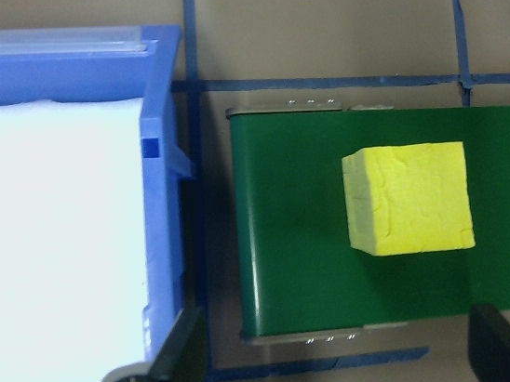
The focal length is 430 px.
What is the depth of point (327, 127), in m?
0.30
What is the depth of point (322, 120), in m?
0.30
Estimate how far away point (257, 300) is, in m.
0.28
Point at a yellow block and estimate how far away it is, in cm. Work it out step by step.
Pixel: (406, 191)
Edges: (346, 204), (467, 193)
Span in the image = √((467 - 346)² + (204 - 193)²) = 121 px
Actual span ≈ 7.6 cm
Distance = focal length × actual span / span in the image = 430 × 7.6 / 121 = 27.0 cm
